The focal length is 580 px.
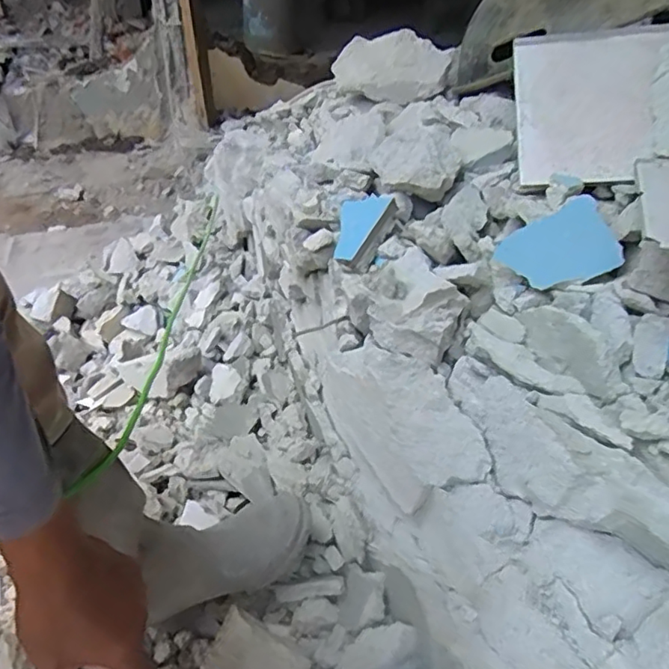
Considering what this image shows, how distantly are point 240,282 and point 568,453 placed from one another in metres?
0.94

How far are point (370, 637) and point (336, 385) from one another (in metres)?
0.28

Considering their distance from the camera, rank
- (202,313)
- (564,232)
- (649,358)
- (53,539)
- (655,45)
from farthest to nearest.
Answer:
(202,313) > (655,45) > (564,232) > (649,358) > (53,539)

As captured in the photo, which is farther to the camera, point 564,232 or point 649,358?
point 564,232

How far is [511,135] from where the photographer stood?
73.4cm

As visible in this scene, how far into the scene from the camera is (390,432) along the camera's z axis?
563 mm

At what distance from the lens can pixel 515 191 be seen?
0.64 meters

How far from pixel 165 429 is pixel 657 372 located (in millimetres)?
841

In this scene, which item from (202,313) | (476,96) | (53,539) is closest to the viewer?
(53,539)

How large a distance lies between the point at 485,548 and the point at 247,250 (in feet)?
3.38

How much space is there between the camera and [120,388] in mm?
1164

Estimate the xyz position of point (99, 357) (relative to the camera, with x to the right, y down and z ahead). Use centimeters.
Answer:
(-56.2, 5.5, 138.3)

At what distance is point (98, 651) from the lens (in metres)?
0.41

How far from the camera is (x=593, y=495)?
0.40m

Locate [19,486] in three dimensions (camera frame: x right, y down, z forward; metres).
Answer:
(-0.206, 0.100, 0.378)

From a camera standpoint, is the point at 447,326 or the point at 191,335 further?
the point at 191,335

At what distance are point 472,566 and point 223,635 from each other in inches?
13.03

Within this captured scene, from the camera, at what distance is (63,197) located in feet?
8.26

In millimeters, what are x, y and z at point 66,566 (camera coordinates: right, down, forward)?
(-185, 160, 399)

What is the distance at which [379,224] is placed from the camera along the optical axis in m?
0.64

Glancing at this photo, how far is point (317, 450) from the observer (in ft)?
2.83

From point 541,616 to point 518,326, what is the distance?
0.25 meters
